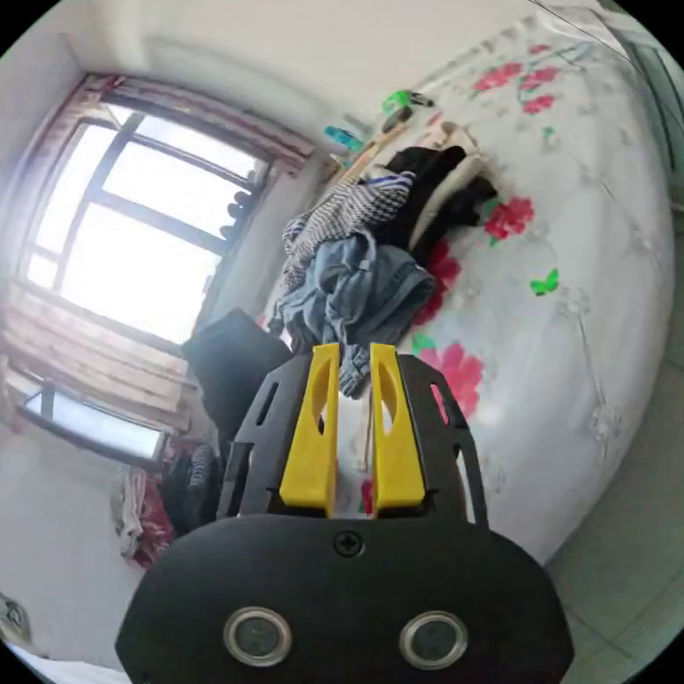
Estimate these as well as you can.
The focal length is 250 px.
<question>Identify whichever of point x=391, y=220 and point x=140, y=241 lies farther from the camera. Return JSON.</question>
<answer>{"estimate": "point x=140, y=241"}</answer>
<question>Which of point x=420, y=471 and point x=296, y=186 is at the greater distance from the camera? Return JSON.</question>
<answer>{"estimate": "point x=296, y=186"}</answer>
<question>Point x=137, y=249 is how far from the camera in cm? Return JSON.</question>
<answer>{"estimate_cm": 164}</answer>
<question>If you measured straight from point x=140, y=241 to point x=420, y=471 with a ruler, what would you get in cm? Return JSON.</question>
<answer>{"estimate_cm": 255}</answer>
<question>Report the depth value at point x=140, y=420. [cm] Return JSON.</question>
<answer>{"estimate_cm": 160}</answer>
<question>Please report the distance between the lens and point x=352, y=387. [cm] Return JSON.</question>
<answer>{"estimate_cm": 48}</answer>
